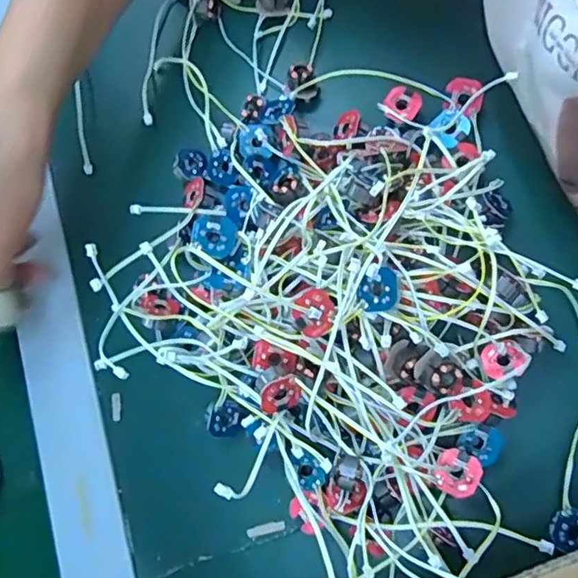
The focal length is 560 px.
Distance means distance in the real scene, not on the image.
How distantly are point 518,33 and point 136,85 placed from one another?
232 millimetres

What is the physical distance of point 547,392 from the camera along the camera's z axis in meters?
0.26

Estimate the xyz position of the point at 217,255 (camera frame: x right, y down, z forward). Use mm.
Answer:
(-32, -14, 254)

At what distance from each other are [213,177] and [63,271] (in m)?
0.10

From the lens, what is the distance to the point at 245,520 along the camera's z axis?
0.28m

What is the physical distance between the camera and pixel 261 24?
34.4cm

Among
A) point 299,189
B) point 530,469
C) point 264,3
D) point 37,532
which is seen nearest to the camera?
point 530,469

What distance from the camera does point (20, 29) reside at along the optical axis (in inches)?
10.43

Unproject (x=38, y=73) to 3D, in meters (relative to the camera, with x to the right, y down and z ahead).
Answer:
(-0.112, -0.096, 0.263)

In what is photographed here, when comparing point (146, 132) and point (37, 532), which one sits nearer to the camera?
point (146, 132)

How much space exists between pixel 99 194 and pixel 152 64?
88 millimetres

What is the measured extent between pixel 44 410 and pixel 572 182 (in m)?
0.29

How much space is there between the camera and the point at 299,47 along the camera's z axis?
1.130ft

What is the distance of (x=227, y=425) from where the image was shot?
0.923ft

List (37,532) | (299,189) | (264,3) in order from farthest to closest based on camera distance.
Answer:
1. (37,532)
2. (264,3)
3. (299,189)

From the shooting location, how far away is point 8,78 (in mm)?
260

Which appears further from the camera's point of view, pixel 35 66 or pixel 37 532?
pixel 37 532

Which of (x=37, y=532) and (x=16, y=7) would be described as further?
(x=37, y=532)

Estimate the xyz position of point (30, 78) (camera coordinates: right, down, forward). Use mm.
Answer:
(-115, -93, 261)

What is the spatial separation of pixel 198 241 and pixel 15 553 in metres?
0.31

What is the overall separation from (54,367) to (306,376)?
15.9cm

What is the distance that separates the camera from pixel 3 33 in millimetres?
268

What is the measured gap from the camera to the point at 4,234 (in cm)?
26.8
